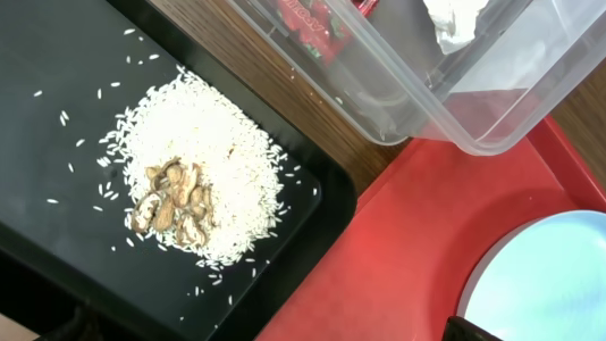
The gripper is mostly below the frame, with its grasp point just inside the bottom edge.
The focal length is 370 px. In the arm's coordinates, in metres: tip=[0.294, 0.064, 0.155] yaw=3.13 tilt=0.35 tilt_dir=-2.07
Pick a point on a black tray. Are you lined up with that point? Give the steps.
Black tray: at (17, 249)
Going straight down, the gripper lands at: (231, 221)
Error right in the image ≈ -0.137 m
Error up in the image ≈ -0.018 m
Image right, in the arm's axes = (cos(yaw), sin(yaw)) = (cos(3.13), sin(3.13)) = (-1.000, 0.012)
Image up, in the arm's axes = (-sin(yaw), cos(yaw)) = (-0.012, -1.000)
Move = error right · image right + error up · image up = -0.137 · (-1.000, 0.012) + (-0.018) · (-0.012, -1.000) = (0.137, 0.016) m
New position = tip + move = (0.294, 0.064) + (0.137, 0.016) = (0.431, 0.080) m
Length of the move = √(0.137² + 0.016²) = 0.138 m
Lined up (within 0.02 m)? 0.138 ≥ 0.02, so no
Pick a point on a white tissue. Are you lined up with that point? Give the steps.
White tissue: at (454, 32)
Going straight down, the gripper lands at: (231, 221)
Error right in the image ≈ 0.139 m
Error up in the image ≈ 0.124 m
Image right, in the arm's axes = (cos(yaw), sin(yaw)) = (cos(3.13), sin(3.13)) = (-1.000, 0.012)
Image up, in the arm's axes = (-sin(yaw), cos(yaw)) = (-0.012, -1.000)
Move = error right · image right + error up · image up = 0.139 · (-1.000, 0.012) + 0.124 · (-0.012, -1.000) = (-0.140, -0.122) m
New position = tip + move = (0.294, 0.064) + (-0.140, -0.122) = (0.154, -0.058) m
Length of the move = √((-0.140)² + (-0.122)²) = 0.186 m
Lined up (within 0.02 m)? 0.186 ≥ 0.02, so no
